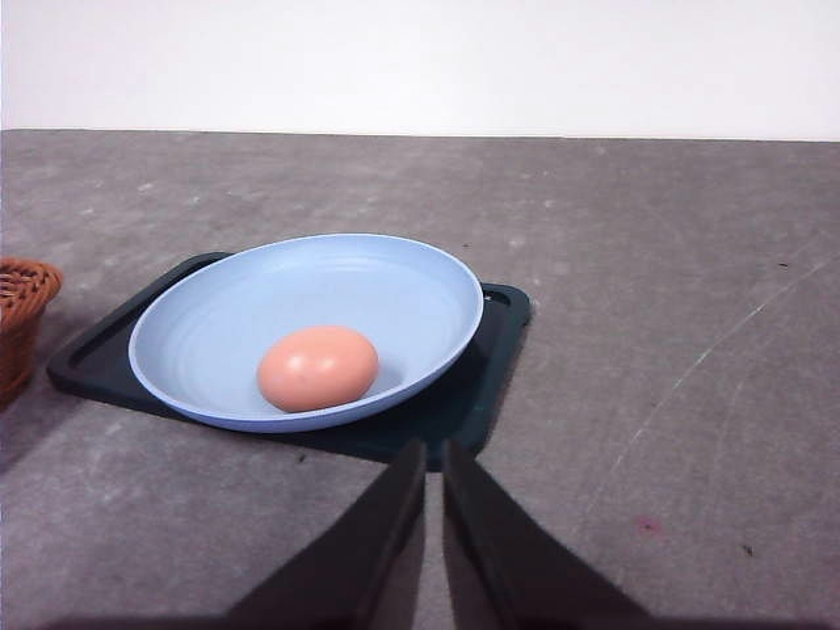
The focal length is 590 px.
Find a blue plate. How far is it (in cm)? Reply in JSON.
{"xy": [407, 294], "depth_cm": 39.6}
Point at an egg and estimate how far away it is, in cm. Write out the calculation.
Pixel: (322, 366)
Endpoints: (258, 379), (376, 355)
Size in the image = sqrt((376 - 258)**2 + (379 - 355)**2) = 120 px
Actual size ~ 5.9 cm
Depth = focal length * actual size / size in the image = 590 * 5.9 / 120 = 29.0 cm
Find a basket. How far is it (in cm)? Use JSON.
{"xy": [30, 282], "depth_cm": 32.9}
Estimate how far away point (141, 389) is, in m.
0.336
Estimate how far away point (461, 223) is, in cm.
51.8
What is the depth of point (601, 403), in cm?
31.4
